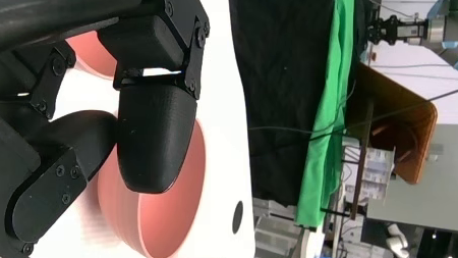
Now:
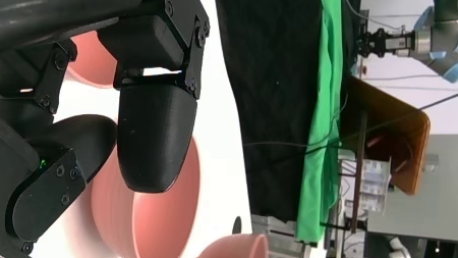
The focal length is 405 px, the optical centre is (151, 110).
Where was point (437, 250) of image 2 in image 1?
[433, 236]
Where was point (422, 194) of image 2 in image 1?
[424, 183]
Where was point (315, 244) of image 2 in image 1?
[314, 228]
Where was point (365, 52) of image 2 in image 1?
[376, 39]
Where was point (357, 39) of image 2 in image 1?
[369, 25]
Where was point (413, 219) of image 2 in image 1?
[413, 208]
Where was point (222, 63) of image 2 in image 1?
[230, 46]
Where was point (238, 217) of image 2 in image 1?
[240, 202]
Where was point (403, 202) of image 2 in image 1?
[404, 191]
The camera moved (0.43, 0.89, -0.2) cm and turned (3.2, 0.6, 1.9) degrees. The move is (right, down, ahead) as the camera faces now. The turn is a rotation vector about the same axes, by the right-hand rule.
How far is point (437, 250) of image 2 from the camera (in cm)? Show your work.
In image 1: (433, 236)
Lens distortion: too large to triangulate
Estimated depth: about 376.9 cm
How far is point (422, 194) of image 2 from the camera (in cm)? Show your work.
In image 1: (424, 183)
Lens distortion: small
Corrected for the turn = (424, 183) rotated by (-3.2, -0.6, -1.9) degrees = (423, 197)
Parallax in y = 197 - 194 = 3 px, too small to triangulate
Estimated depth: about 147.4 cm
